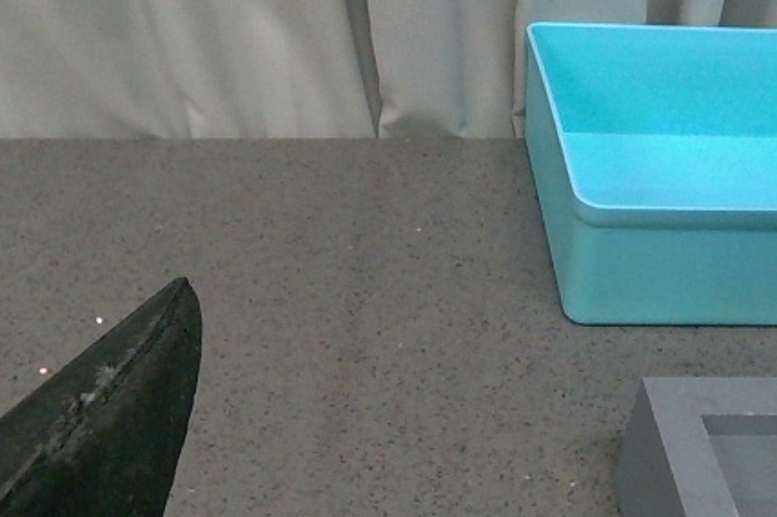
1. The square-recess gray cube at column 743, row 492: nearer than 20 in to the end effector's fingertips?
yes
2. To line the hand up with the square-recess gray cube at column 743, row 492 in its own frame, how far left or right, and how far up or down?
right: 4.7 in; down: 7.6 in
